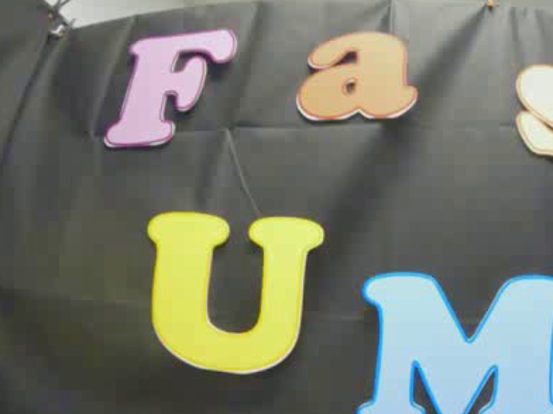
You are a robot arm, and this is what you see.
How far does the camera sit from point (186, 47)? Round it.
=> About 106cm from the camera.
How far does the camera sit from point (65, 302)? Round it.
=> About 89cm from the camera.
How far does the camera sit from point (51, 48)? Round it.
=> About 118cm from the camera.
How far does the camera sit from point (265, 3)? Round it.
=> About 108cm from the camera.
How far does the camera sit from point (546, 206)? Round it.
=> About 71cm from the camera.
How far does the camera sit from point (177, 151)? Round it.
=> About 97cm from the camera.
